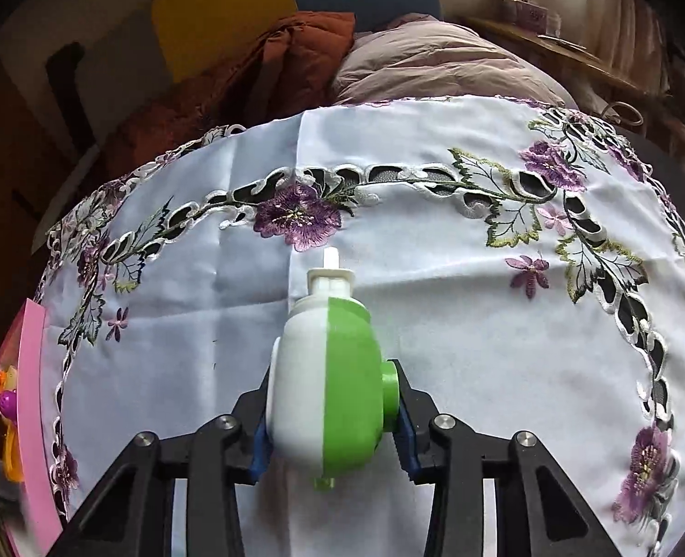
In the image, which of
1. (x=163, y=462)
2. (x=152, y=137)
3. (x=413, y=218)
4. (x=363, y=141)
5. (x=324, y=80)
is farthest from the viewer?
(x=152, y=137)

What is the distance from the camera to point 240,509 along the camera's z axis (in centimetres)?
9.2

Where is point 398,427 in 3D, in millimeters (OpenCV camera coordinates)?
(19, 49, 83)

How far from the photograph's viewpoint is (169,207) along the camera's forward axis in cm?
20.7

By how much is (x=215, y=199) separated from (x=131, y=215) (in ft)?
0.374

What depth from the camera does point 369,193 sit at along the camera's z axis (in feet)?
0.577

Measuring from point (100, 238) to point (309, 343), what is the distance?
11.65 inches

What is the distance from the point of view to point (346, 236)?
0.528ft

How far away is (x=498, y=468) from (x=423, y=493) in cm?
4.5

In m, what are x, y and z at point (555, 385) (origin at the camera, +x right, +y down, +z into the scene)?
(0.105, 0.050, 0.102)

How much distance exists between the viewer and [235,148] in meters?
0.235

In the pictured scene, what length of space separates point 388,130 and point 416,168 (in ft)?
0.189

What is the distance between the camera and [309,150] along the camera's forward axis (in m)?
0.206

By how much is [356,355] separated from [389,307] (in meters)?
0.056

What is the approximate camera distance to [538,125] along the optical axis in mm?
201

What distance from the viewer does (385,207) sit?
0.552 feet

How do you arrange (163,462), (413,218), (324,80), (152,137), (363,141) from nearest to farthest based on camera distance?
(163,462) < (413,218) < (363,141) < (324,80) < (152,137)

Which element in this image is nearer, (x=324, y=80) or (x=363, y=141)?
(x=363, y=141)

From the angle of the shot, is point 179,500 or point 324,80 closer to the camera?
point 179,500

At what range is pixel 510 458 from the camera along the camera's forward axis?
2.40 inches

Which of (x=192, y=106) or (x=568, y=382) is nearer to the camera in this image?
(x=568, y=382)

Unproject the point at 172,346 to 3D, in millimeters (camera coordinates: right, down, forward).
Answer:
(-99, 39, 140)

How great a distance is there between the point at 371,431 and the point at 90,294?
25.6 cm
